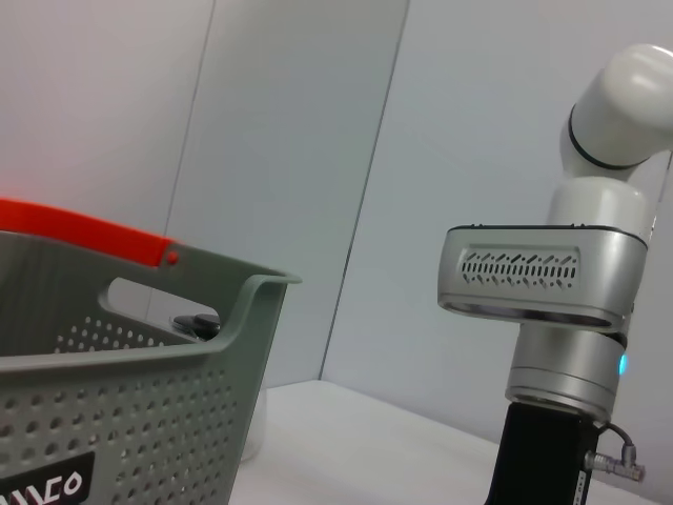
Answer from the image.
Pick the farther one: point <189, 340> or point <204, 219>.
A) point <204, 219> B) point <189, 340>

A

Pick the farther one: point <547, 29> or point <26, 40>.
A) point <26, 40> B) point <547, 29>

B

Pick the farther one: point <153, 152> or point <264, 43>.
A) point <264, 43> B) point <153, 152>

A

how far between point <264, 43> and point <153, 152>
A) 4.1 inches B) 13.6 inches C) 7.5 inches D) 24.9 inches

C

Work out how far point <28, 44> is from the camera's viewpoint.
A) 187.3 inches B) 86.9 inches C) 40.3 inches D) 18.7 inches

D

